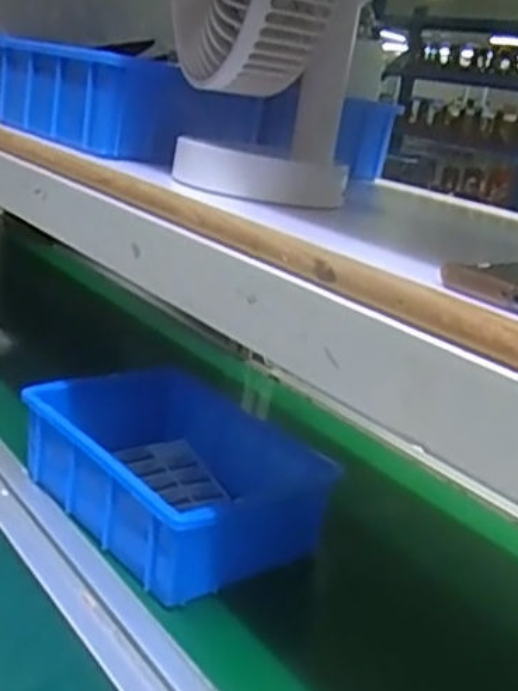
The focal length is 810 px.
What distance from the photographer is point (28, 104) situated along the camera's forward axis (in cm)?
58.8

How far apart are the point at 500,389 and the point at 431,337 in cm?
3.2

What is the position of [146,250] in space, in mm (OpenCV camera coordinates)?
(-60, -51, 434)

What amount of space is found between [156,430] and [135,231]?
0.22 metres

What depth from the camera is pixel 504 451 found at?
0.26 metres

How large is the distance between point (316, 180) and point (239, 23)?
0.314 feet

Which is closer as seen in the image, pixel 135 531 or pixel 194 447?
pixel 135 531

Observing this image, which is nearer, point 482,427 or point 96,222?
point 482,427

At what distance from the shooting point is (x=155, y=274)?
43.3 cm

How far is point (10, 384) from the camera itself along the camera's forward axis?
773 mm

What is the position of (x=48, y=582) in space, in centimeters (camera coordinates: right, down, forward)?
(-12.3, 13.7, 48.4)

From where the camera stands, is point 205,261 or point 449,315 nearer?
point 449,315

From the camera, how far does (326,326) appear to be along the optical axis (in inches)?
12.73

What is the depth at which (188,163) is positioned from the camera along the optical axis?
454mm

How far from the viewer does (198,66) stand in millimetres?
439

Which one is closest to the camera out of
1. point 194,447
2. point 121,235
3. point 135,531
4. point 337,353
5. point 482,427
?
point 482,427

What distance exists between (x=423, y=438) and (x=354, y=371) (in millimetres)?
41

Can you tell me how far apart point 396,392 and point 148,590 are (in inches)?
9.82

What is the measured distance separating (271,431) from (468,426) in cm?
32.3

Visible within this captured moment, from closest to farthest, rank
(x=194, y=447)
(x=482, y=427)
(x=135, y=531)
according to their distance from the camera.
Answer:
(x=482, y=427) < (x=135, y=531) < (x=194, y=447)

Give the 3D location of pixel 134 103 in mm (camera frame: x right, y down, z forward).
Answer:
(-80, -156, 515)

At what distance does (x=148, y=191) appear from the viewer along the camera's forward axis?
0.43 metres

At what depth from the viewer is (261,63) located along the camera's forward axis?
0.41 m
